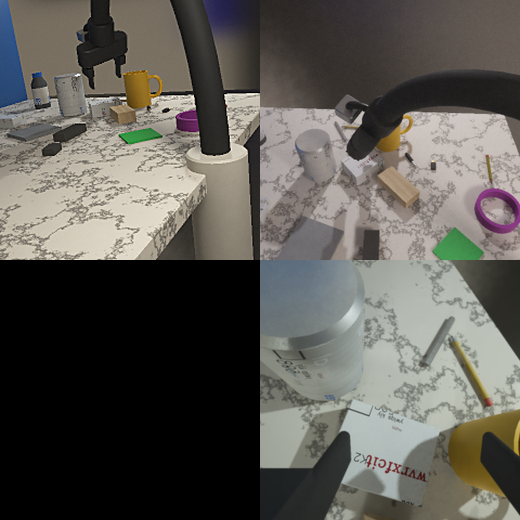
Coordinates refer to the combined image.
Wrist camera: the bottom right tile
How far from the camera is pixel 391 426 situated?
16.1cm

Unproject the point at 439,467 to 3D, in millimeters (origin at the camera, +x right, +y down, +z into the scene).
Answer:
(51, 79, 189)

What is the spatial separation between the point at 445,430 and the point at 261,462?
0.565 ft

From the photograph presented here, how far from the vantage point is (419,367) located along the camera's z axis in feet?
0.714

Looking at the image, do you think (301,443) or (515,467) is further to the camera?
(301,443)

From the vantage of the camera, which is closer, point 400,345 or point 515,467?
point 515,467

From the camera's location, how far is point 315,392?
15.9cm

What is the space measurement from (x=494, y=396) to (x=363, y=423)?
0.162 meters

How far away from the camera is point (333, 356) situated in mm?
111

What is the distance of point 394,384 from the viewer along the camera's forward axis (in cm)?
20.8

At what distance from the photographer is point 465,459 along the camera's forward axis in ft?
0.529

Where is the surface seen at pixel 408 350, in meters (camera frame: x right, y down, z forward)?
(0.022, -0.046, 0.222)

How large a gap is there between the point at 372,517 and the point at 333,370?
0.126 metres

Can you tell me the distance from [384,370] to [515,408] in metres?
0.165

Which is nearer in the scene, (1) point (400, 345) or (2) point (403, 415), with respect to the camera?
(2) point (403, 415)

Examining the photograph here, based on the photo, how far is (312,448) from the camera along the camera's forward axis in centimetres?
17.9

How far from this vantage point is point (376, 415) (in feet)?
0.531
